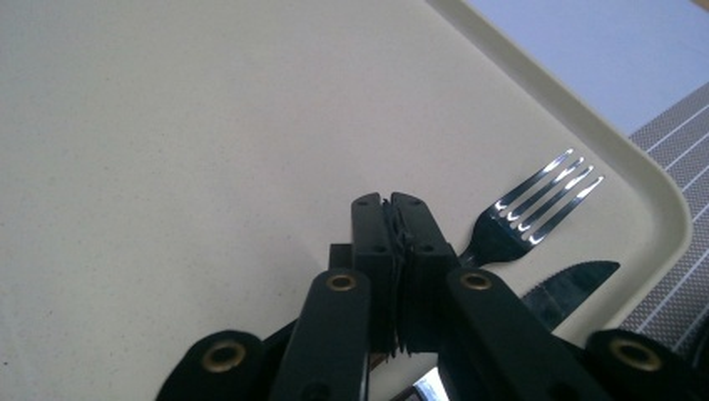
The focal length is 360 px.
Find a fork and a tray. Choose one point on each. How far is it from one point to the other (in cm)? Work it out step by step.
Fork: at (504, 241), depth ≈ 14.8 cm
Tray: at (208, 121), depth ≈ 15.9 cm
Offset across the image ≈ 13.5 cm
Depth offset = 15.9 - 14.8 = 1.1 cm
Total distance = √(offset across the image² + depth offset²) = √(13.5² + 1.1²) = 13.5 cm
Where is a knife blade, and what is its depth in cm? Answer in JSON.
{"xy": [552, 299], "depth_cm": 13.9}
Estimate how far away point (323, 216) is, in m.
0.145
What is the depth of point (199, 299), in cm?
12.2
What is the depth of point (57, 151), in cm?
14.0
